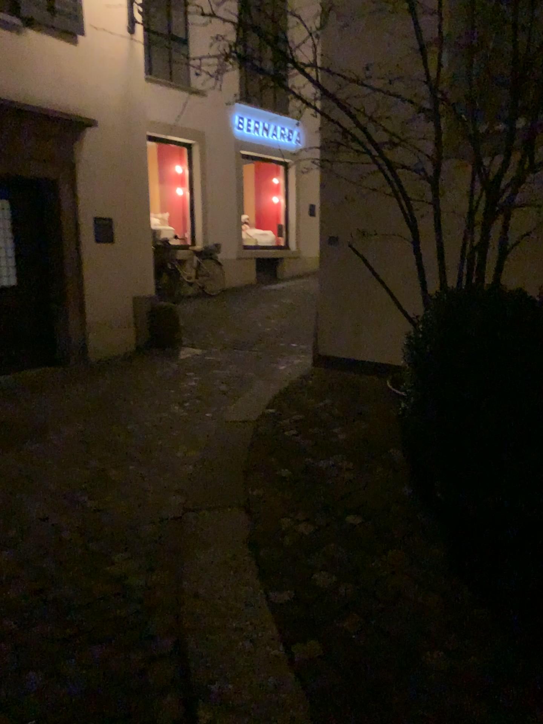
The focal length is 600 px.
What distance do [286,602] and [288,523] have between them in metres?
0.56

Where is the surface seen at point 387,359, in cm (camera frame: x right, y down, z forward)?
(97, 4, 496)

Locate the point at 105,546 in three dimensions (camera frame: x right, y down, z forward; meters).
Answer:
(-0.73, 0.84, 2.62)

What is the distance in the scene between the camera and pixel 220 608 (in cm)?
202

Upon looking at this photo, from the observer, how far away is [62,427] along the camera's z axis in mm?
4289

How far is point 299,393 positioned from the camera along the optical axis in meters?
4.62

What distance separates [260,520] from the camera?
2.61m

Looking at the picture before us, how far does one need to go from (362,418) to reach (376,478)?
96 centimetres

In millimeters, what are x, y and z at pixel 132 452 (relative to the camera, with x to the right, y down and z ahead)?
(-860, 616, 3730)

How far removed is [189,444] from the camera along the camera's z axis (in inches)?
150

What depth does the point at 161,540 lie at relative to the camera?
2564mm

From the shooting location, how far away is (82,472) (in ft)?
11.3

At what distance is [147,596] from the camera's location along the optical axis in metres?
2.24

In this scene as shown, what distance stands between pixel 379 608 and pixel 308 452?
1.44m

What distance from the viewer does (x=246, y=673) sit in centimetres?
170
